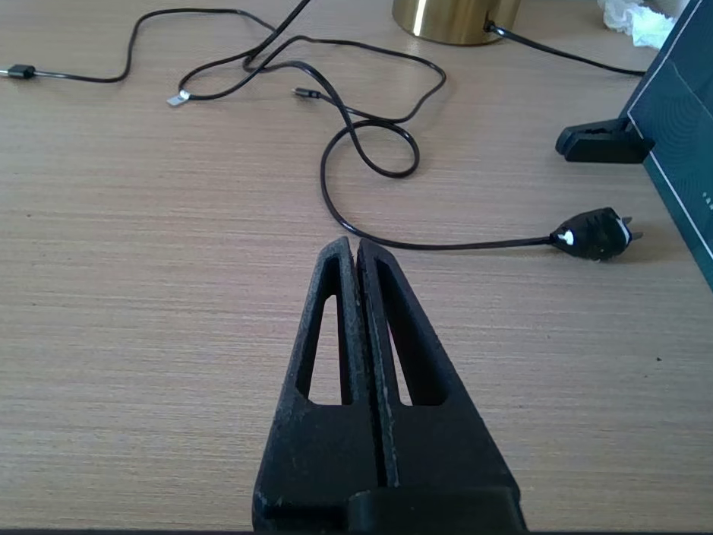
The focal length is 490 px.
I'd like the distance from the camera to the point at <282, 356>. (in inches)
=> The depth is 10.3 inches.
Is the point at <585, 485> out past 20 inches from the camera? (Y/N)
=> N.
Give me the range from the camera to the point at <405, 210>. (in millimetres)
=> It's about 337 millimetres away.
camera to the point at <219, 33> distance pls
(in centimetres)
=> It's about 45.5 centimetres away.
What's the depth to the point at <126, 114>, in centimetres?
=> 37.3 centimetres from the camera.
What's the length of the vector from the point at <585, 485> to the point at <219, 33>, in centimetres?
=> It comes to 45.5 centimetres.
